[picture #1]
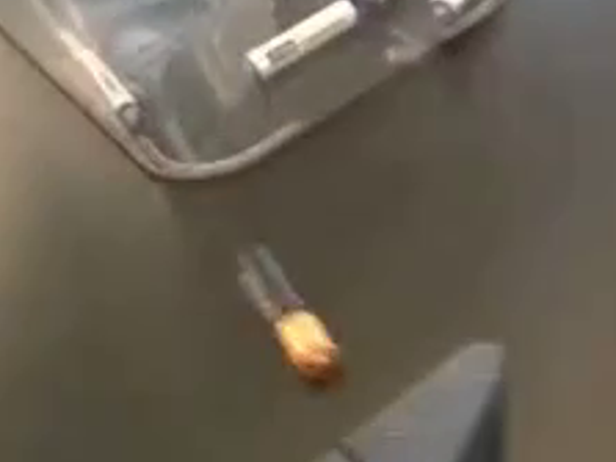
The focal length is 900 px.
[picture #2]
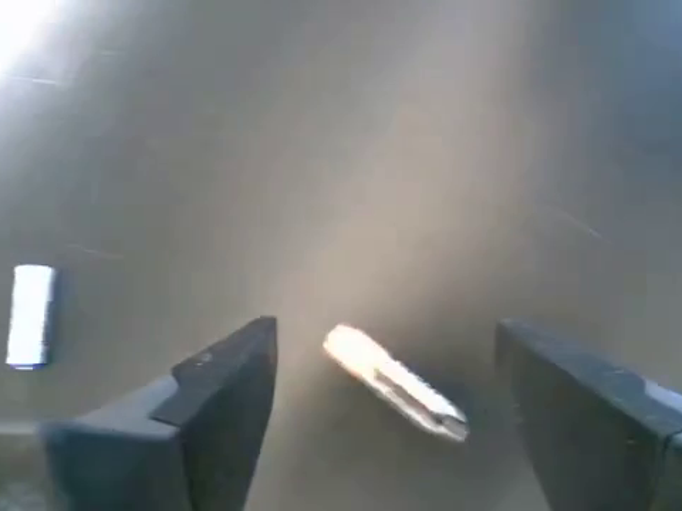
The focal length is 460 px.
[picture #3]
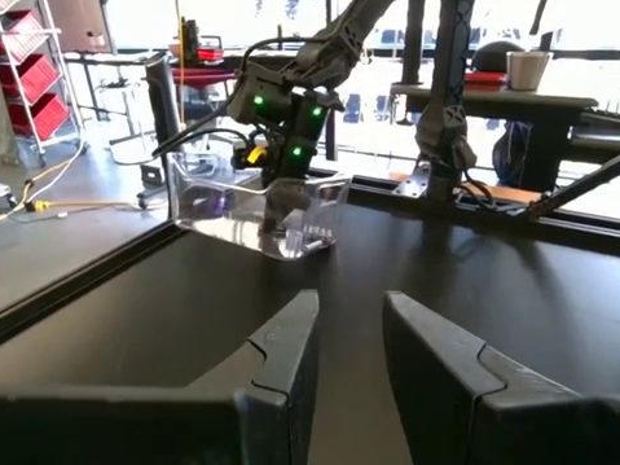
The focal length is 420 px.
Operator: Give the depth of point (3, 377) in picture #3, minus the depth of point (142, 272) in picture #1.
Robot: 0.143 metres
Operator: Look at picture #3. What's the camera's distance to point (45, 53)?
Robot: approx. 3.732 metres
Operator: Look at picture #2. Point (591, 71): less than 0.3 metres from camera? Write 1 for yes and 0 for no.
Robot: 1
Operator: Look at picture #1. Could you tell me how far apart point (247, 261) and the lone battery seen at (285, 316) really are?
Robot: approx. 0.027 metres
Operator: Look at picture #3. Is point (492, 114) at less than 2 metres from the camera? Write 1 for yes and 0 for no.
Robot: 1
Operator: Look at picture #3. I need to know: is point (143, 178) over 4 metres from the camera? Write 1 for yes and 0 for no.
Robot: 0
